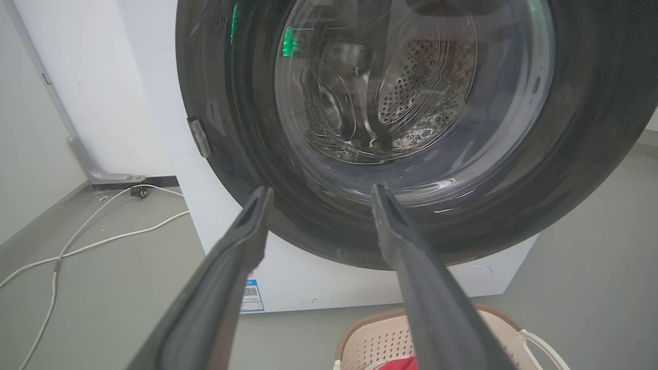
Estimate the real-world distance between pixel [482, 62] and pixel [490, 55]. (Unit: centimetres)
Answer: 1.2
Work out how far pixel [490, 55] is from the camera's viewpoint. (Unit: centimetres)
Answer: 31.8
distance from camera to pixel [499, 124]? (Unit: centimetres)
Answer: 34.3
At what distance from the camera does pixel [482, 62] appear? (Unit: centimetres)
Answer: 32.8
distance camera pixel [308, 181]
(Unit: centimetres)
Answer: 35.8
